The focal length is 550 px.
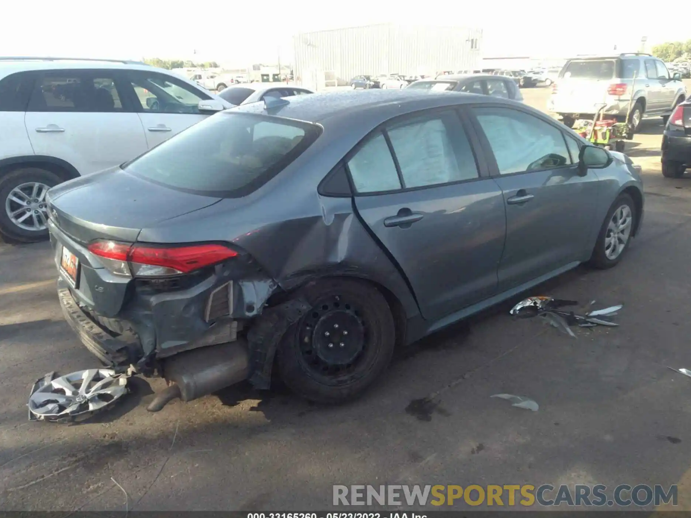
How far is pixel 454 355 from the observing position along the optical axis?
3.63m

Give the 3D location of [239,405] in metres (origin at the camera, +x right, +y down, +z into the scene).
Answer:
(-0.60, 0.83, 3.11)

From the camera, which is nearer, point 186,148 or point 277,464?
point 277,464

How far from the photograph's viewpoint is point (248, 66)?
2142 inches

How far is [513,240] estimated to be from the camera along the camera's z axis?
146 inches

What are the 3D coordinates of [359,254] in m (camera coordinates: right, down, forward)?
(0.07, -0.02, 2.91)

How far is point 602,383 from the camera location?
130 inches

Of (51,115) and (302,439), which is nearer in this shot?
(302,439)

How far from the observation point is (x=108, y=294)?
257cm

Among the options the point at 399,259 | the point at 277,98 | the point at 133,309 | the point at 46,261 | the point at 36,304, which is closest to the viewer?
the point at 133,309

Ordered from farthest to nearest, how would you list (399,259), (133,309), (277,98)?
1. (277,98)
2. (399,259)
3. (133,309)

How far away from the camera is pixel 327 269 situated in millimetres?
2818

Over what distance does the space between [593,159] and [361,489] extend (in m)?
3.15

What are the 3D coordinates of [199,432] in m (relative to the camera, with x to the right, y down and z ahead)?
(-0.77, 0.91, 2.89)

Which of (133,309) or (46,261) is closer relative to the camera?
(133,309)

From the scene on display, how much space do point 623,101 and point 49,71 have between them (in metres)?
11.9

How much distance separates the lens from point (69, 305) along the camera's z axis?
3053mm

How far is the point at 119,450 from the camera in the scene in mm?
2739

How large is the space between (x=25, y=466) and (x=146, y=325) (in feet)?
3.07

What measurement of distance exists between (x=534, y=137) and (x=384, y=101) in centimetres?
127

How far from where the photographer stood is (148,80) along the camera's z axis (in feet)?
21.3

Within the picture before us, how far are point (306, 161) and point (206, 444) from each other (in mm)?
1548

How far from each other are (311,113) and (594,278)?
3.01 m
